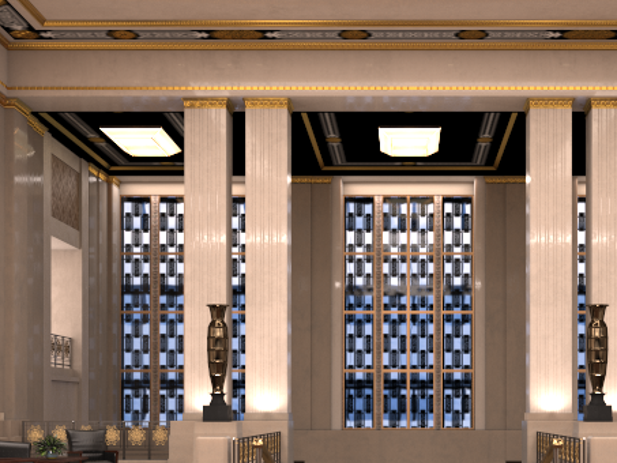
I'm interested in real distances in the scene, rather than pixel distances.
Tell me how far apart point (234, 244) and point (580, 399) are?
8.67 metres

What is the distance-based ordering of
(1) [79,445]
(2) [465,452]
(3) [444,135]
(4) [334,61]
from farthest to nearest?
(2) [465,452], (3) [444,135], (4) [334,61], (1) [79,445]

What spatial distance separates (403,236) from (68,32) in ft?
32.6

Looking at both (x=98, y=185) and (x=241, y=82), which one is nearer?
(x=241, y=82)

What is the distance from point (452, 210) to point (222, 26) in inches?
369

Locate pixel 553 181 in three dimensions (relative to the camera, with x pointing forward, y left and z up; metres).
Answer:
(20.15, -4.10, 0.83)

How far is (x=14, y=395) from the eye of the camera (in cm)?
2034

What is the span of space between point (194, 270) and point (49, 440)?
14.3ft

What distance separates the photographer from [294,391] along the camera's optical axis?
26.7 m

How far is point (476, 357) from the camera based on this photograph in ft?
87.0

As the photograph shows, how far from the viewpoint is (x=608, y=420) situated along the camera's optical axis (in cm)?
1806

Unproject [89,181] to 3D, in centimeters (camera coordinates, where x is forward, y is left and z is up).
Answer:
(2625, 460, 99)

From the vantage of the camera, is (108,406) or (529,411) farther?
(108,406)

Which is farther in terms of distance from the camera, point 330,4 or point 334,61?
point 334,61

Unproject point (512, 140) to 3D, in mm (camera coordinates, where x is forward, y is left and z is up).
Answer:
(23496, -3961, 1739)

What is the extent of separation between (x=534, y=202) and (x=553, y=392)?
3.20 metres

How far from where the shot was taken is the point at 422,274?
27453mm

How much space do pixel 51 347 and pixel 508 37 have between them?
33.5ft

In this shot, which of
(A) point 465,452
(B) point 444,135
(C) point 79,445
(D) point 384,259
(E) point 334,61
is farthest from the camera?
(D) point 384,259

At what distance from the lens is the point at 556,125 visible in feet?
66.5

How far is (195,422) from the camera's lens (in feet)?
60.5

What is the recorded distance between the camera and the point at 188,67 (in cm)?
2074

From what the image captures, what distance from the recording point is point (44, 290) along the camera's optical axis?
2281 cm
